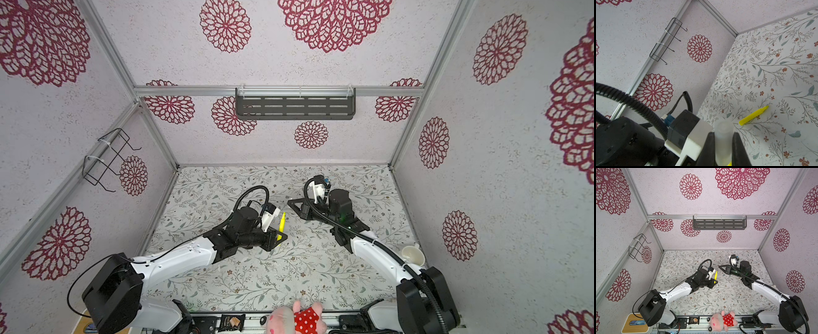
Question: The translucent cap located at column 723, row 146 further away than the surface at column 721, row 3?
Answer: No.

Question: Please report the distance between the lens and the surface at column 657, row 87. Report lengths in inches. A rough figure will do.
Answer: 28 inches.

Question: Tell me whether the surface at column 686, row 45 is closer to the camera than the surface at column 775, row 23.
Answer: No.

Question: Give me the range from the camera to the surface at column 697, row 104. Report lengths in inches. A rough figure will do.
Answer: 32 inches.

